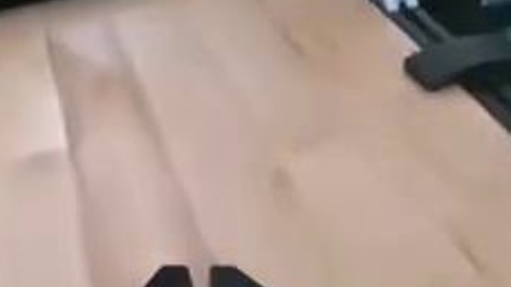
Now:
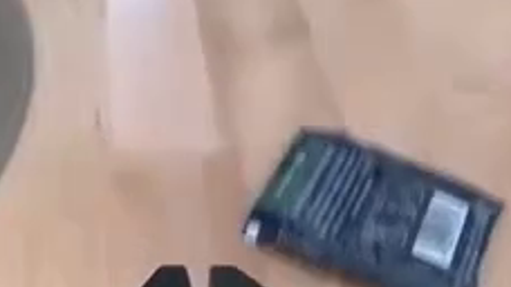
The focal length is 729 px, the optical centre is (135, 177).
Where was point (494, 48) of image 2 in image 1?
[434, 241]
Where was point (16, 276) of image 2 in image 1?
out of view
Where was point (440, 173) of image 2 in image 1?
out of view
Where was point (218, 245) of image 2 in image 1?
out of view
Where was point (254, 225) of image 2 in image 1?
out of view
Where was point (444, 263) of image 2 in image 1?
out of view
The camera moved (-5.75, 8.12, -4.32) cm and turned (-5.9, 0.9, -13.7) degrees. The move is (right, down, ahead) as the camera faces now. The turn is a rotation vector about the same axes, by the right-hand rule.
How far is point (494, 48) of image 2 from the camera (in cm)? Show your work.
In image 1: (434, 241)
Lens distortion: small
Corrected for the turn = (434, 241) rotated by (5.9, -0.9, 13.7) degrees = (404, 233)
Disparity in y = 233 - 48 = 185 px
Pixels from centre = 233 - 177 = 56 px
Depth = (focal length * move down - pixels from centre * move ahead) / disparity = (729 * 8.12 - 56 * (-4.32)) / 185 = (5919.48 - (-241.92)) / 185 = 6161.4 / 185 = 33.3 cm
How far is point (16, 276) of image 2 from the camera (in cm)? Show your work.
In image 1: out of view, so can't triangulate
Depth by eye ~ 22.6 cm
